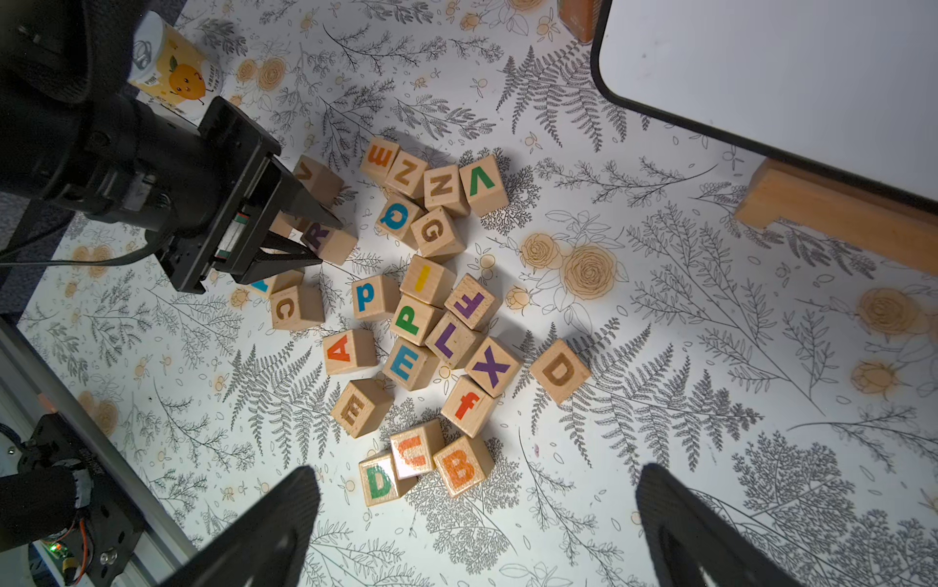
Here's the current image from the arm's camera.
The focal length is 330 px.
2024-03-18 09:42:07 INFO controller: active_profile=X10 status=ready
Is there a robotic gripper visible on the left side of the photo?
Yes, a black robotic gripper is visible on the left side.

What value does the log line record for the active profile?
The active profile is recorded as X10.

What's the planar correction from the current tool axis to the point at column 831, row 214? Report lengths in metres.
Right by 0.185 m, then up by 0.047 m

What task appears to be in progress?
Picking up wooden letter blocks

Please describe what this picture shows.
The picture shows a black robotic gripper reaching over wooden blocks with coloured letters on a surface with a floral pattern, with a white board at the upper right.

